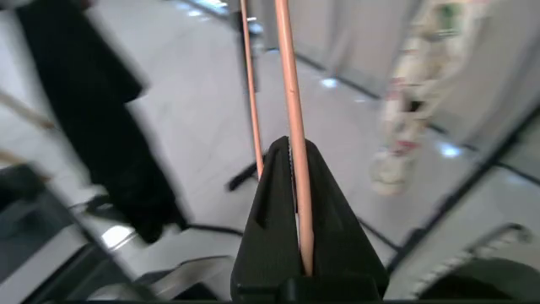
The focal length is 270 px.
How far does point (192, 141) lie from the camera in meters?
1.486

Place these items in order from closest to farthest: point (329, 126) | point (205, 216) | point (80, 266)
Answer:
point (80, 266)
point (205, 216)
point (329, 126)

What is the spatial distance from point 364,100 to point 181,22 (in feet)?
5.449

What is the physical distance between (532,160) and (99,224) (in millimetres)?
1933

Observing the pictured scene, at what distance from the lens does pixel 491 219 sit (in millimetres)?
1125

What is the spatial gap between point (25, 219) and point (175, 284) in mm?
478

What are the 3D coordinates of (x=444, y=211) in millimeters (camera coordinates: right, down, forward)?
(434, 148, 666)

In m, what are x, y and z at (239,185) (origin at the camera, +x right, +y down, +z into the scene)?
(-0.139, 0.159, 1.299)

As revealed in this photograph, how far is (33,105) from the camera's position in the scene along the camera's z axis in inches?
67.76

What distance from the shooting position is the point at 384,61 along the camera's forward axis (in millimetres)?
1461

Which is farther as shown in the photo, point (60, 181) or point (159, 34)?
point (159, 34)

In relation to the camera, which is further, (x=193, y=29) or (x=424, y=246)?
(x=193, y=29)

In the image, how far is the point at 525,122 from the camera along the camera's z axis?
0.445 m

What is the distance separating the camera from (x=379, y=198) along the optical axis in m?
1.209

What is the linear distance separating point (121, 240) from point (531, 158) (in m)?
1.811

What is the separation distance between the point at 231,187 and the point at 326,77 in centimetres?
95.2

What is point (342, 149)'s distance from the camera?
54.85 inches

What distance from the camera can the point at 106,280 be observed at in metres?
0.410

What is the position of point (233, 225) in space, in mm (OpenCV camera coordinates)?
(-152, 317, 1178)

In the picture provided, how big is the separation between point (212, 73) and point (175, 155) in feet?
2.282

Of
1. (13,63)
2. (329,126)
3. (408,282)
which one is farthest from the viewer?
(13,63)

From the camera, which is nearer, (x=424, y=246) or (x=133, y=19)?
(x=424, y=246)

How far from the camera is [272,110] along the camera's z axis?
5.257 feet
